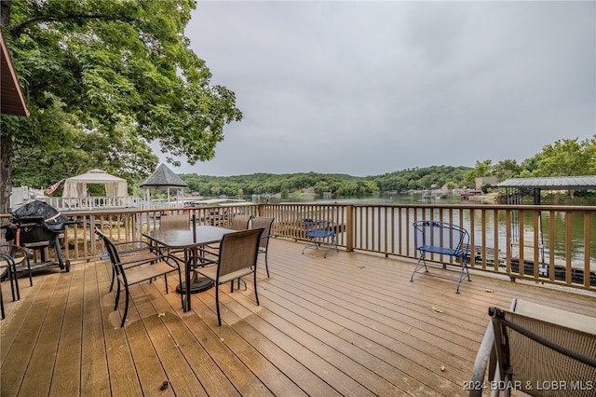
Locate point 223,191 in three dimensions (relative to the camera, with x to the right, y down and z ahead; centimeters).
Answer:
(-876, -82, 2673)

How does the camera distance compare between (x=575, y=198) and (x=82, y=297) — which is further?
(x=575, y=198)

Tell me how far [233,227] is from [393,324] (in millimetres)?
2748

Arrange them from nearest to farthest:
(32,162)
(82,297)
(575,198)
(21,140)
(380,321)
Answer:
(380,321) → (82,297) → (21,140) → (32,162) → (575,198)

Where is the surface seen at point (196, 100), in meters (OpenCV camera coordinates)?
(-2.93, -2.82, 6.57)

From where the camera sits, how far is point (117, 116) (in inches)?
193

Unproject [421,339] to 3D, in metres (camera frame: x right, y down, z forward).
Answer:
(1.02, 1.17, 1.89)

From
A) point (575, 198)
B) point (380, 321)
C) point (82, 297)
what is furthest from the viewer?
point (575, 198)

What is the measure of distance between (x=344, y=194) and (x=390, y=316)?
22016mm

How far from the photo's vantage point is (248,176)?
32.0 metres

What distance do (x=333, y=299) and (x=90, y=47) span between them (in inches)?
289

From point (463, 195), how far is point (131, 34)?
115 ft

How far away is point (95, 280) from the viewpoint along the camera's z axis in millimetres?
3350

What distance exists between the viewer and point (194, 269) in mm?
2586

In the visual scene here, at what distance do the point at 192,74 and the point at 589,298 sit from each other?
31.2 feet

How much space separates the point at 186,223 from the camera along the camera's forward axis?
12.4 ft

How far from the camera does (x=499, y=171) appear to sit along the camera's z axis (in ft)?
125

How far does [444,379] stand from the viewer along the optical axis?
1485mm

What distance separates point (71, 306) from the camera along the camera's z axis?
2596mm

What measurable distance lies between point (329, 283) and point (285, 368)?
160 cm

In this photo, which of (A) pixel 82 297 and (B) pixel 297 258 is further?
(B) pixel 297 258

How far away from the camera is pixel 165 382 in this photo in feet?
4.85

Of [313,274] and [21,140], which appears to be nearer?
[313,274]
